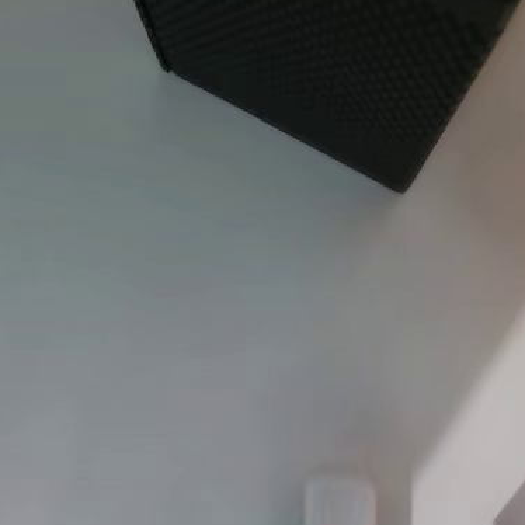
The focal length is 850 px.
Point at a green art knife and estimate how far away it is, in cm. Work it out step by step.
Position in the image: (340, 515)
Opposite edges: (302, 508), (376, 508)
Apparent size = 376 - 302 = 74 px
True size ≈ 1.7 cm
Distance from the camera = focal length · true size / apparent size = 850 · 1.7 / 74 = 19.5 cm
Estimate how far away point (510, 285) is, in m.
0.201
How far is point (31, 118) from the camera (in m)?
0.227
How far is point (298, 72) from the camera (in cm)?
16.8
